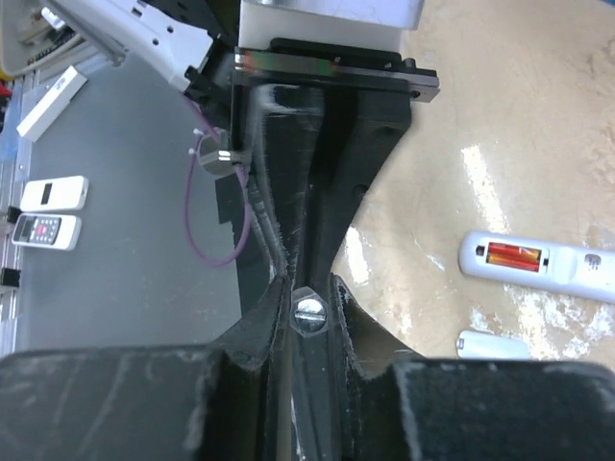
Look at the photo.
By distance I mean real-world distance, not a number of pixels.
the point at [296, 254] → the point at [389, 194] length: 11 inches.
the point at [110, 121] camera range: 24 inches.
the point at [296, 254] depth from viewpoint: 7 inches.
